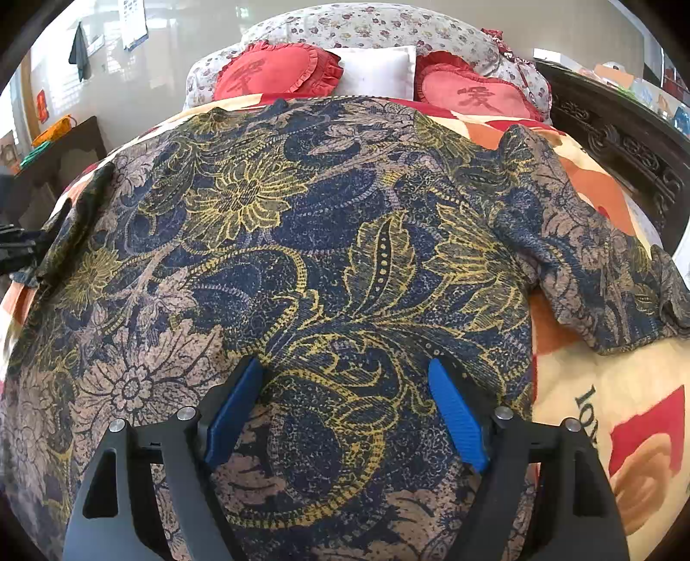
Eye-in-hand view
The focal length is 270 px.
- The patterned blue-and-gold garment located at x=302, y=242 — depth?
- 0.142 m, roughly.
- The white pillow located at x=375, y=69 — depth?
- 0.524 m, roughly.
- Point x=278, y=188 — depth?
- 0.164 m, roughly.
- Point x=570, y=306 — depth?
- 0.094 m, roughly.
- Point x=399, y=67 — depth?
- 0.535 m, roughly.
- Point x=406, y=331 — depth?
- 0.111 m, roughly.
